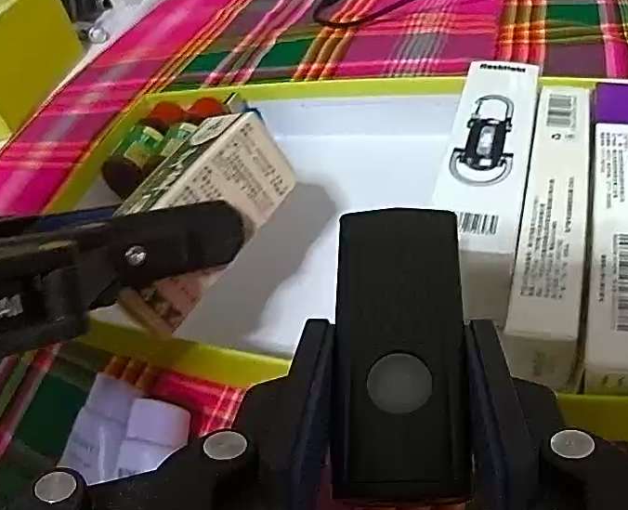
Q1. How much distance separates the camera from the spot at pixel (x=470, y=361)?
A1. Roughly 106 millimeters.

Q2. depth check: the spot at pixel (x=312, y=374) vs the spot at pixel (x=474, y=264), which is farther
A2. The spot at pixel (x=474, y=264).

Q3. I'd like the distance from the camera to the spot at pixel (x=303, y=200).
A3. Roughly 271 millimeters.

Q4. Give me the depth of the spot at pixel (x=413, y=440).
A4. Roughly 106 millimeters.

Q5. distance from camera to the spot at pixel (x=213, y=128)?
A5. Roughly 183 millimeters.

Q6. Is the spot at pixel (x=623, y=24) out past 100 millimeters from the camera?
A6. Yes.

